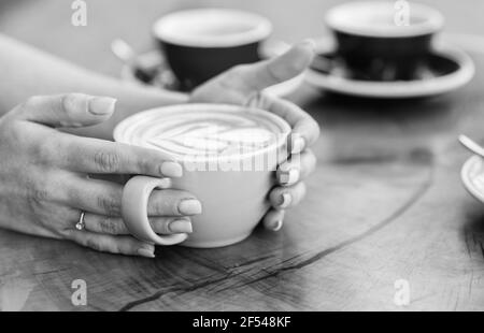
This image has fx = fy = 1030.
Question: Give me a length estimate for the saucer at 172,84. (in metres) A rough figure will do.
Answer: approximately 0.15 m

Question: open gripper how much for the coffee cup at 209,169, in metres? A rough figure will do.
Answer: approximately 0.10 m

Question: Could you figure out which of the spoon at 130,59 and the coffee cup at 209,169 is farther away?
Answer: the spoon

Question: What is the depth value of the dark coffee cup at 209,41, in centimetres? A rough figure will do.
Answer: approximately 79 cm

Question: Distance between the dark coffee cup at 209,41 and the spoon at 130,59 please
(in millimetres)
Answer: approximately 91 mm

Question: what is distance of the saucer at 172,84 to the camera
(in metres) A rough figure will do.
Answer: approximately 0.83 m

